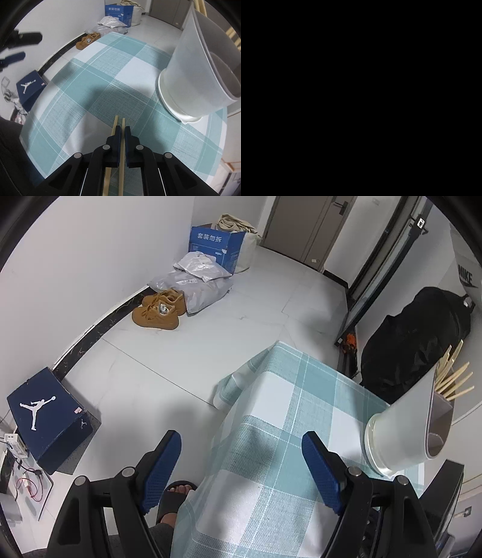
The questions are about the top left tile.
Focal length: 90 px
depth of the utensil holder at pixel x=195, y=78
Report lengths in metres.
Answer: Approximately 0.070 metres
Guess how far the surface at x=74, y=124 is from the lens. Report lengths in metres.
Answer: Approximately 0.120 metres
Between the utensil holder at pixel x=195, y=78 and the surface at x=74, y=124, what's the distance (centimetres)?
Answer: Approximately 16.2 centimetres
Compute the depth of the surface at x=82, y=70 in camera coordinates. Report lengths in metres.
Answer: Approximately 0.153 metres
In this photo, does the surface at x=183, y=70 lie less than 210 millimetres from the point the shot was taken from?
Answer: Yes
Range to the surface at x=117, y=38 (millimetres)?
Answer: Approximately 197 millimetres
